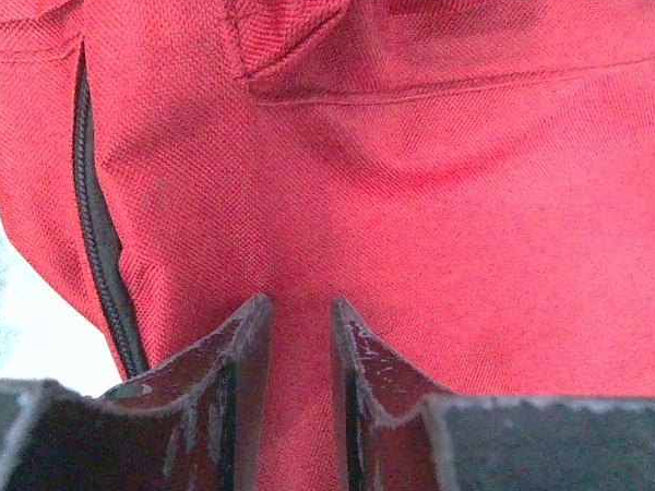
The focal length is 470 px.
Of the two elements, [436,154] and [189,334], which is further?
[436,154]

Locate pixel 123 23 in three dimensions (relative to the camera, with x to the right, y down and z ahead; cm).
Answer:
(-5.0, -5.5, 11.5)

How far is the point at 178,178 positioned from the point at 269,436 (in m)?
0.086

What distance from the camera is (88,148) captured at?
12.5 centimetres

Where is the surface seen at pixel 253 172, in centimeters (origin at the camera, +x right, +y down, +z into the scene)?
(-2.1, -2.1, 13.4)

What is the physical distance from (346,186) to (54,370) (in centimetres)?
12.7

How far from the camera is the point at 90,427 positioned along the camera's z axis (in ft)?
0.130

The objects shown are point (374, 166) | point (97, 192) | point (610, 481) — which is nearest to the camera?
point (610, 481)

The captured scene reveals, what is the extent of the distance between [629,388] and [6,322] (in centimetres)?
24.3

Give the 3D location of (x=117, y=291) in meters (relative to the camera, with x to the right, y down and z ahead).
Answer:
(-0.058, 0.013, 0.128)

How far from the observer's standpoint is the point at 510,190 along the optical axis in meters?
0.168

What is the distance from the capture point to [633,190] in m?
0.180

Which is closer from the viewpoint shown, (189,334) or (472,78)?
(189,334)

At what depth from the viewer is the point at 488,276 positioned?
172 millimetres

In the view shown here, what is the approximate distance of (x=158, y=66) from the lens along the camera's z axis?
0.380ft

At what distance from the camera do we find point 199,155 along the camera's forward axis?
0.124 m

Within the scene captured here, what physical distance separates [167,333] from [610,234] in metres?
0.164

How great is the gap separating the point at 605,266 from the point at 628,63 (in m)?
0.074

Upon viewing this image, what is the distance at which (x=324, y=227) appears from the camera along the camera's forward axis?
0.151 m

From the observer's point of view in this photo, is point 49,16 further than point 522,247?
No

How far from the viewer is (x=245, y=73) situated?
124mm

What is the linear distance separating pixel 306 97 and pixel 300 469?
0.391 ft

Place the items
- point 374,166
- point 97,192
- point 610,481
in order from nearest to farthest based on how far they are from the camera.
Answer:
point 610,481 < point 97,192 < point 374,166
